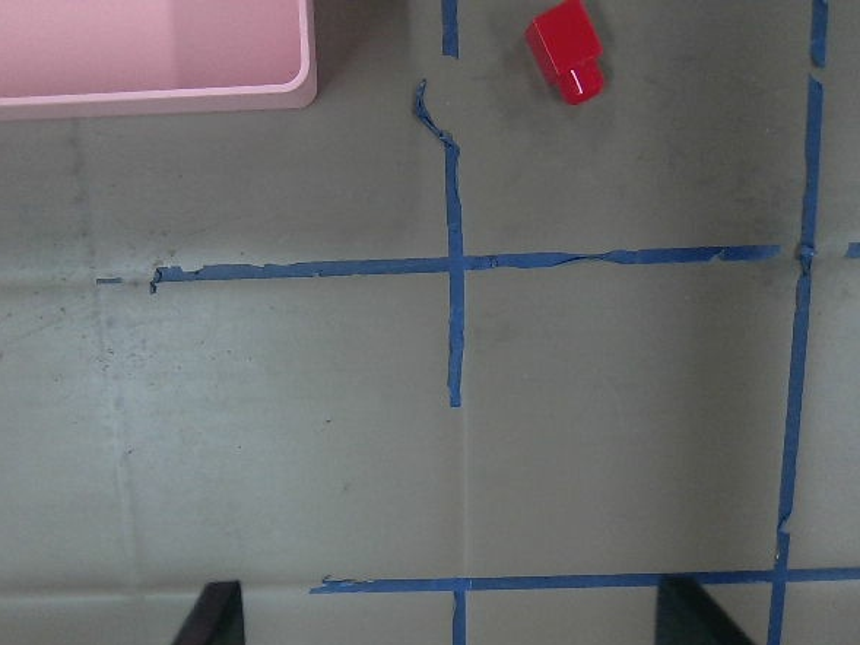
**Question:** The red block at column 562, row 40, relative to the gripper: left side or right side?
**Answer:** Right

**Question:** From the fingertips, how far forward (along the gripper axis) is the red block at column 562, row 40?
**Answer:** 0.276 meters

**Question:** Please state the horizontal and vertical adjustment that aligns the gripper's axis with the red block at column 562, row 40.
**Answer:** Right 0.088 meters, up 0.216 meters

